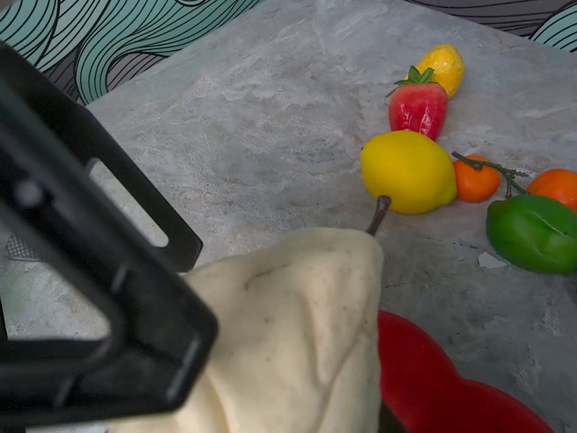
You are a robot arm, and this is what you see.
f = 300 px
(1) distance camera pixel (176, 233)
Reply in plain English.
Solution: In this image, the depth of pixel (176, 233) is roughly 0.130 m.
(2) Need to know how much deeper pixel (560, 130) is than pixel (436, 190). Reply in plain English.
Solution: The front-to-back separation from pixel (436, 190) back to pixel (560, 130) is 0.081 m.
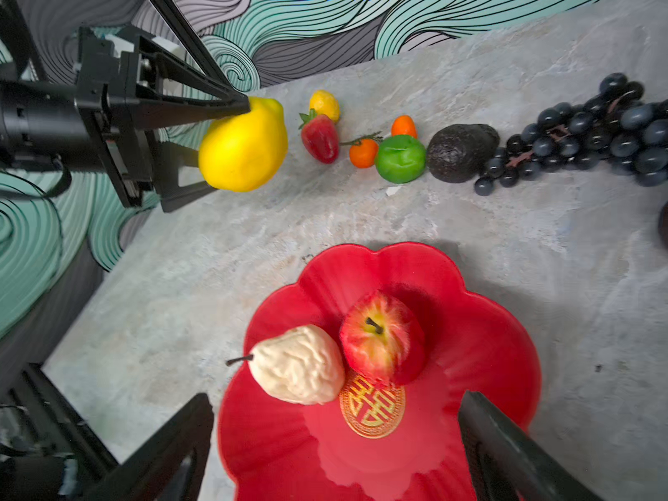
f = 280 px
(3) distance camera pixel (17, 219)
Reply in plain English.
Solution: In this image, the depth of pixel (17, 219) is roughly 0.509 m.
(4) Need to know how much deeper pixel (345, 113) is than pixel (501, 116). Reply in plain English.
Solution: The front-to-back separation from pixel (501, 116) back to pixel (345, 113) is 0.153 m.
